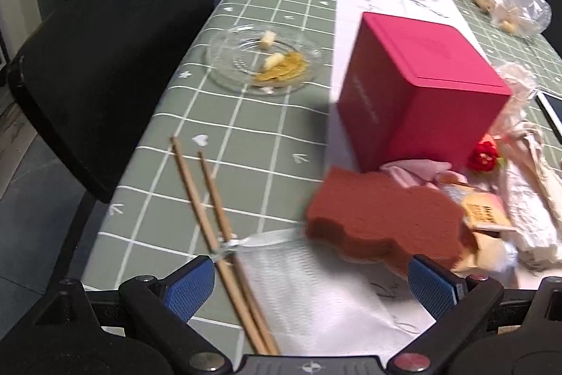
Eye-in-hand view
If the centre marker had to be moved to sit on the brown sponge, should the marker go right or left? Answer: Right.
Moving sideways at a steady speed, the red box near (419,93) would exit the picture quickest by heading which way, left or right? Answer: Right.
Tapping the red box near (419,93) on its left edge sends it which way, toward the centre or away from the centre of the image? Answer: Away from the centre.
